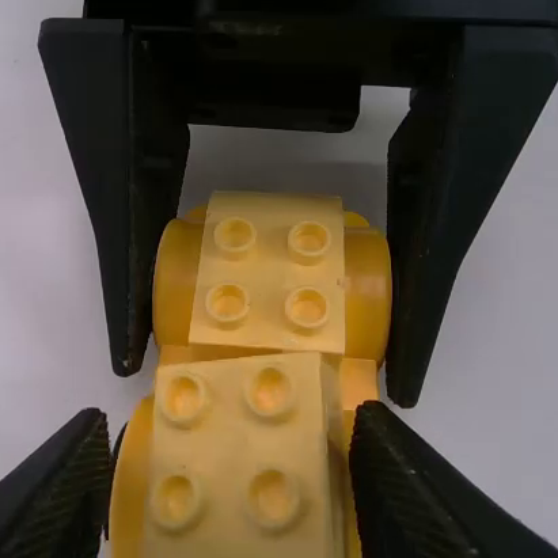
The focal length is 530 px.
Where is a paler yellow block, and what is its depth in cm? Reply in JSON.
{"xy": [246, 459], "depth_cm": 8.9}
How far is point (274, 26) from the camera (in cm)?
10.1
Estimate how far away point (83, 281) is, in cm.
16.0
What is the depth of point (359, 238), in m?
0.124
